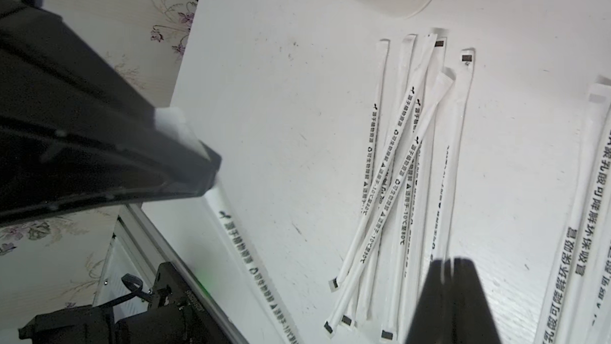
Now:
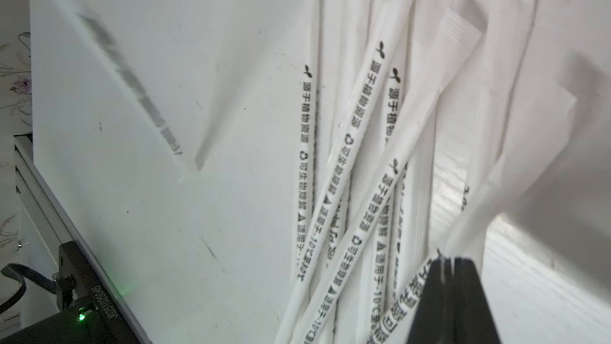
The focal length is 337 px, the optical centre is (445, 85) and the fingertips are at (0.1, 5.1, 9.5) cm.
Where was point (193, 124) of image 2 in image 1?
[298, 148]
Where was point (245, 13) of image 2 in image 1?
[342, 83]
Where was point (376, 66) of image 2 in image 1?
[410, 97]
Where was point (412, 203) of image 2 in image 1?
[424, 159]
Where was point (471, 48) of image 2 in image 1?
[449, 86]
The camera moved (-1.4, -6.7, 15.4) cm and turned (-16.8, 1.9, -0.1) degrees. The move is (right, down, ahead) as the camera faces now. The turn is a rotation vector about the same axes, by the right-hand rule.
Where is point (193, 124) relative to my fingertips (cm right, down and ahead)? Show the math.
Same point in image 1: (298, 148)
Lens distortion: small
With the camera's turn undone = (298, 148) rotated by (16.8, -1.9, 0.1) degrees = (286, 48)
Shift in x = 286 - 193 = 93 px
Pixels from centre = 286 - 445 = -159 px
Depth = (focal length × move right - pixels from centre × move ahead) / shift = (337 × (-1.4) - (-159) × 15.4) / 93 = (-471.8 - (-2448.6)) / 93 = 1976.8 / 93 = 21.3 cm
Right of the camera ≈ -16.0 cm
Down from the camera ≈ 2.3 cm
From the fingertips = (right, down, depth) - fingertips = (-16.0, 2.3, 21.3) - (0.1, 5.1, 9.5) = (-16.1, -2.8, 11.8) cm
Between the fingers? no
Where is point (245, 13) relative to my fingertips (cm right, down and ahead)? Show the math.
Same point in image 1: (342, 83)
Lens distortion: small
With the camera's turn undone = (342, 83) rotated by (16.8, -1.9, 0.1) degrees = (325, -20)
Shift in x = 325 - 245 = 80 px
Pixels from centre = 325 - 445 = -120 px
Depth = (focal length × move right - pixels from centre × move ahead) / shift = (337 × (-1.4) - (-120) × 15.4) / 80 = (-471.8 - (-1848)) / 80 = 1376.2 / 80 = 17.2 cm
Right of the camera ≈ -10.2 cm
Down from the camera ≈ -3.4 cm
From the fingertips = (right, down, depth) - fingertips = (-10.2, -3.4, 17.2) - (0.1, 5.1, 9.5) = (-10.3, -8.5, 7.7) cm
Between the fingers? no
